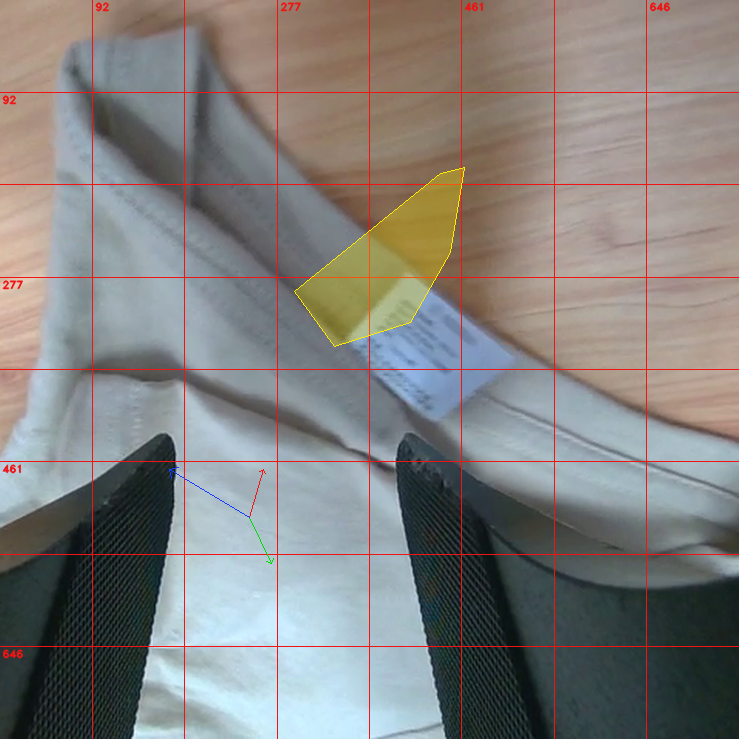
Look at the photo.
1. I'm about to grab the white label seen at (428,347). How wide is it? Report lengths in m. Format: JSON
{"answer_m": 0.033}
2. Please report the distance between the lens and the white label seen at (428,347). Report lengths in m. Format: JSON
{"answer_m": 0.141}
